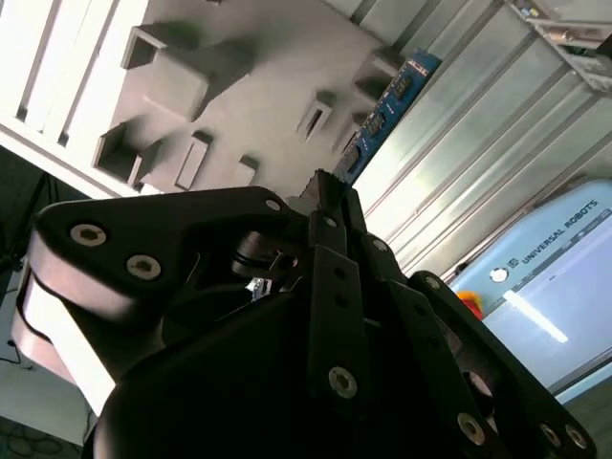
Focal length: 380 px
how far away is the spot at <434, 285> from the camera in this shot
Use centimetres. 12.5 centimetres
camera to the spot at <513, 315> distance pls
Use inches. 15.6 inches
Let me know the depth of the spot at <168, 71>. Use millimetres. 183 millimetres
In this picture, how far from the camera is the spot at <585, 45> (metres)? 0.238 metres
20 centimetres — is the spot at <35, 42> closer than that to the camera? no
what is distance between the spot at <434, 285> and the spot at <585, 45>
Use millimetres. 222 millimetres
